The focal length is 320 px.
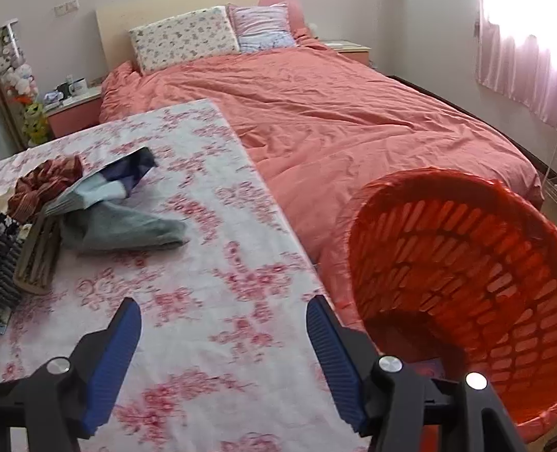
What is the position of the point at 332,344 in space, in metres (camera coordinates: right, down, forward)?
(0.018, 0.036, 0.092)

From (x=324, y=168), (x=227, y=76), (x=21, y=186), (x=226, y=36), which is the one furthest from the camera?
(x=226, y=36)

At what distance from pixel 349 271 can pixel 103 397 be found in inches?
7.04

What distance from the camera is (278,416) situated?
0.137m

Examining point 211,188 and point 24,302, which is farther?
point 211,188

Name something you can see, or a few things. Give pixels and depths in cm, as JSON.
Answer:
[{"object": "orange basket", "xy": [473, 271], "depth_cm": 34.2}]

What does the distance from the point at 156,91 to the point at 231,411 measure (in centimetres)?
153.3

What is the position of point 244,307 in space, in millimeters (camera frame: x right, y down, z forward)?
(-20, 50, 188)

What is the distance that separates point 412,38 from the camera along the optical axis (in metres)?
2.407

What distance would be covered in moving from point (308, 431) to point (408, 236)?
0.269 metres

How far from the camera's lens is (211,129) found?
381 millimetres

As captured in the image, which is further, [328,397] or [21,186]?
[21,186]

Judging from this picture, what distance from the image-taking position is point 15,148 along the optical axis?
1.693m

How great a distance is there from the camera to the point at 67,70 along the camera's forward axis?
1.668m

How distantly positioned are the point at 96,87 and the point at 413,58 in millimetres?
2720

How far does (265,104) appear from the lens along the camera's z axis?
1159 mm

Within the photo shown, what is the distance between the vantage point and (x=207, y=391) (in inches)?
5.77

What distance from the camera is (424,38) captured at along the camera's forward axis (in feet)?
7.490
